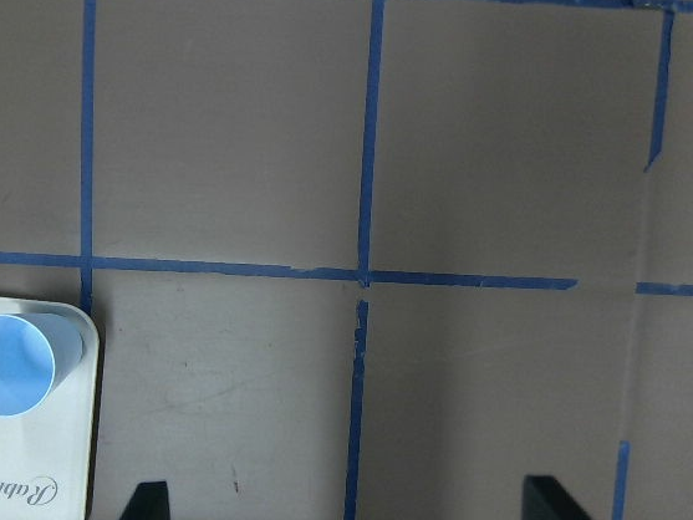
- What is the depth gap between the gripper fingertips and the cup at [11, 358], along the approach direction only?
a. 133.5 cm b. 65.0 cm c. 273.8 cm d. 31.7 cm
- d
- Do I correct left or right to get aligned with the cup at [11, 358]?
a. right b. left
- b
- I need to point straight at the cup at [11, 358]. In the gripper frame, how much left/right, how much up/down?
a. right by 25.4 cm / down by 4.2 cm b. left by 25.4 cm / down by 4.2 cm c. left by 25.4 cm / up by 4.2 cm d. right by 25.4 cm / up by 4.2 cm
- b
